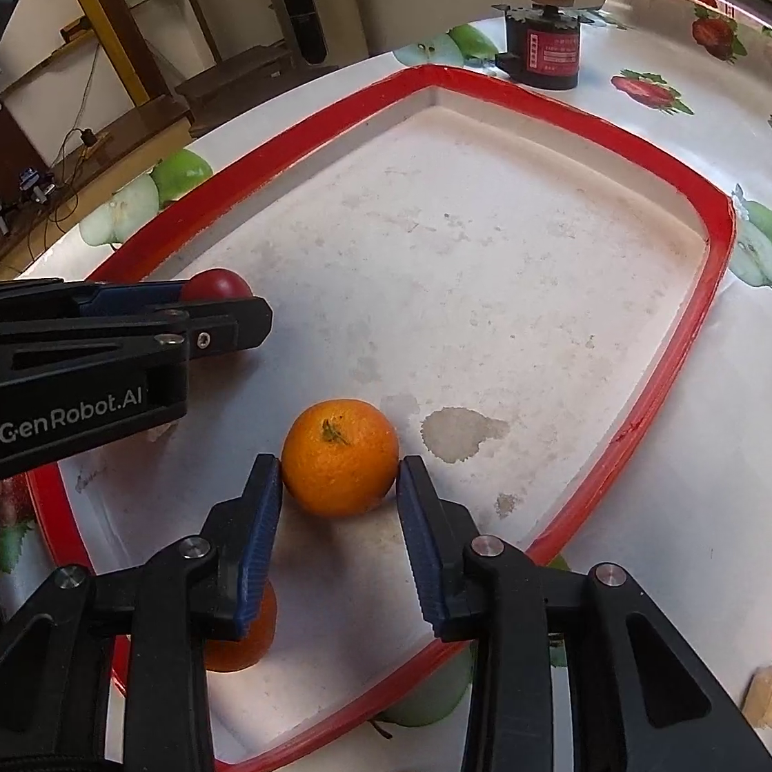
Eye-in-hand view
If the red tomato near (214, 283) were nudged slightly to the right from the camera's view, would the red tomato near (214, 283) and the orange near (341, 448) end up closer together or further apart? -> closer together
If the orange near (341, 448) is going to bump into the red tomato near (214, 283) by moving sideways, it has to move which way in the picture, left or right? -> left
